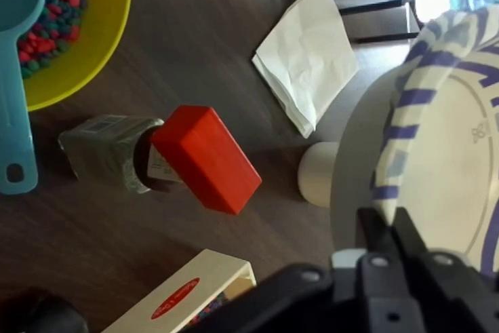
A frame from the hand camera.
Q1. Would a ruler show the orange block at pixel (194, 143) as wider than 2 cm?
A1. Yep

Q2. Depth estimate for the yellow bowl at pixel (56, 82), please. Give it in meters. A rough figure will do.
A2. It's about 0.30 m away.

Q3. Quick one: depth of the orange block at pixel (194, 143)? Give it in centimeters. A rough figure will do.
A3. 26 cm.

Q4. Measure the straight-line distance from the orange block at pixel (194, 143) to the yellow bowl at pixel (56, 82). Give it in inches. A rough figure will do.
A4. Roughly 4 in in a straight line.

